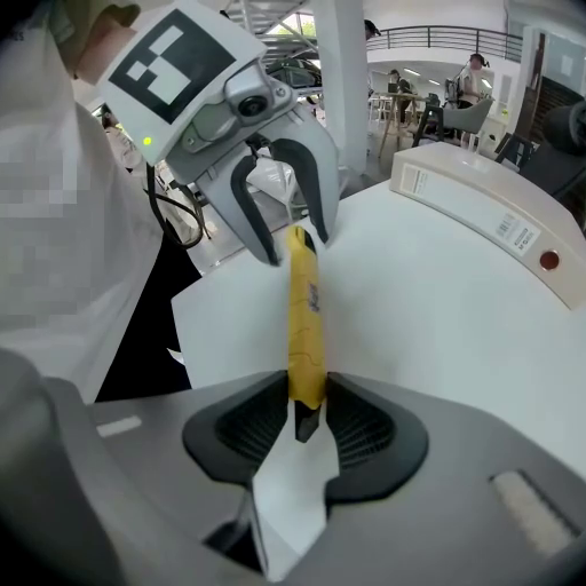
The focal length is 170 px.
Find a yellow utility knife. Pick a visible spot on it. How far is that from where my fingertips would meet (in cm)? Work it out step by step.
Where the fingertips would meet: at (301, 368), depth ≈ 10.7 cm
Yellow utility knife: at (305, 316), depth ≈ 12.7 cm
Ahead = object depth - fingertip depth = 12.7 - 10.7 = 2.0 cm
Right of the fingertips ≈ 0.2 cm
Down from the fingertips ≈ -3.2 cm
Straight-line distance = √(ahead² + right² + down²) = √(2.0² + 0.2² + (-3.2)²) = 3.8 cm
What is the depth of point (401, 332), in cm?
12.0
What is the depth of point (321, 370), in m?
0.12
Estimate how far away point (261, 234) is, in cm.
13.8
